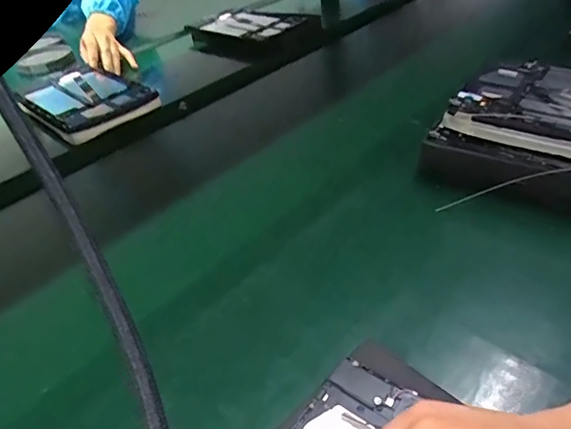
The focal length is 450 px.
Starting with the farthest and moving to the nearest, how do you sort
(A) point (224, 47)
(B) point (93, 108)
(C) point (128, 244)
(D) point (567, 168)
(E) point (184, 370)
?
(C) point (128, 244) > (A) point (224, 47) > (B) point (93, 108) > (D) point (567, 168) > (E) point (184, 370)

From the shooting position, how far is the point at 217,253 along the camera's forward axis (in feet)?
3.094

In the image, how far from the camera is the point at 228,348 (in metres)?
0.356

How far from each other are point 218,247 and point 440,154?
1.883 ft

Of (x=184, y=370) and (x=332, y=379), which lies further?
(x=184, y=370)

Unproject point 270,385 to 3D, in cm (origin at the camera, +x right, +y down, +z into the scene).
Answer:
(-1.1, 12.7, 33.7)

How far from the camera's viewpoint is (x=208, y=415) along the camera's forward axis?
12.82 inches

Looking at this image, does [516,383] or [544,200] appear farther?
[544,200]

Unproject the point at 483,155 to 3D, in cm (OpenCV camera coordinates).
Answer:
(19.7, -5.9, 45.3)

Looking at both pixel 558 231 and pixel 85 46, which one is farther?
pixel 85 46

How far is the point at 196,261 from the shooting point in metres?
0.968

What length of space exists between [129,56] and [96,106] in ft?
0.685

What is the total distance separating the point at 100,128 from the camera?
0.671 metres

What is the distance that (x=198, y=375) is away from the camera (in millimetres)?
347

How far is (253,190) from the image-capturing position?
2.926ft

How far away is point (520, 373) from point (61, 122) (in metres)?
0.644

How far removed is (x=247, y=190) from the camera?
2.969ft

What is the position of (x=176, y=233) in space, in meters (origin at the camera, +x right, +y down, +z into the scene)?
(-0.242, 0.042, 1.006)

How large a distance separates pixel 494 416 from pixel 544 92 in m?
0.374

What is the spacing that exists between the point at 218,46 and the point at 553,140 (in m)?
0.704

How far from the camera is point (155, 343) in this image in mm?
361

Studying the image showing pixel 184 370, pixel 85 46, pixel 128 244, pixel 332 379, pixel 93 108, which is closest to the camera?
pixel 332 379

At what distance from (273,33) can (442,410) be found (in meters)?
0.815
